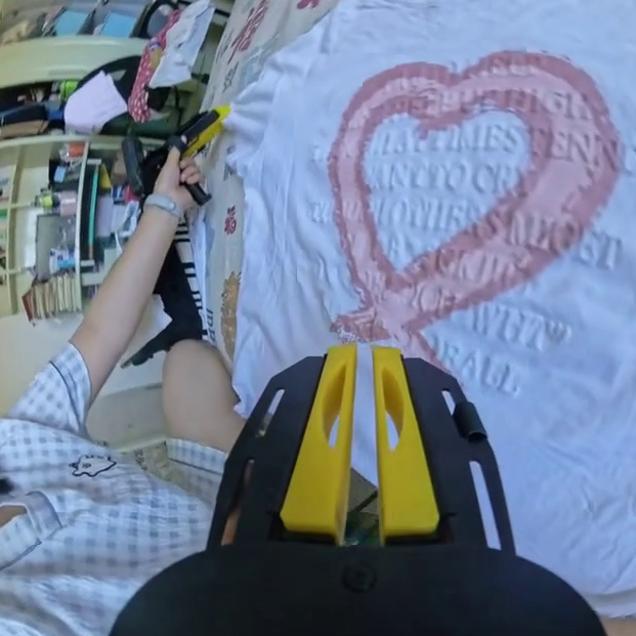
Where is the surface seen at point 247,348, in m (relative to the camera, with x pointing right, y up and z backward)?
(-0.103, -0.042, -0.413)

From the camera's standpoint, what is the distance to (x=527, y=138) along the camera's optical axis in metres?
0.128

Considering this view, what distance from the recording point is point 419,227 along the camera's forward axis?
0.196m

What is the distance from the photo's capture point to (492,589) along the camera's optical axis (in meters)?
0.030

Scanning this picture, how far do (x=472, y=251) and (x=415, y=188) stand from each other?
6.5cm

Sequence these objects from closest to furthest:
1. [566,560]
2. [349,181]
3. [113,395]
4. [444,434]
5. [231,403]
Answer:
[444,434] → [566,560] → [349,181] → [231,403] → [113,395]

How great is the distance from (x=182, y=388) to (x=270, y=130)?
44.7cm

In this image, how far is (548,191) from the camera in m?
0.125

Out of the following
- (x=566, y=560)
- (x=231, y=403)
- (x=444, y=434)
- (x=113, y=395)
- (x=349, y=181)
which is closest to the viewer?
(x=444, y=434)

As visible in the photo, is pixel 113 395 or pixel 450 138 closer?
pixel 450 138

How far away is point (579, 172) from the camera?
0.109 meters

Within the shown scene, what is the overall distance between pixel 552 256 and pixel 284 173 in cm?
28.4

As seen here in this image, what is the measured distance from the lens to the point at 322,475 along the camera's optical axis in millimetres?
66

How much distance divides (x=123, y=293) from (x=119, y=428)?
2.195m

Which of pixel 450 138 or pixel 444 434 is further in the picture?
pixel 450 138

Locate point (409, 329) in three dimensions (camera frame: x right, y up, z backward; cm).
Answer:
(6.8, -0.7, -20.9)

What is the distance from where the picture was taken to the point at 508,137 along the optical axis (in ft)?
0.452

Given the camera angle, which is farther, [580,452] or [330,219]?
[330,219]

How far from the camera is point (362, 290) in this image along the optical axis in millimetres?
242

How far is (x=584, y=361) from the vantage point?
11.5cm

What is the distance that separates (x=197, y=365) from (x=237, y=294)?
183 millimetres

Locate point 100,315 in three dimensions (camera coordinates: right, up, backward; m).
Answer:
(-0.346, 0.014, -0.394)
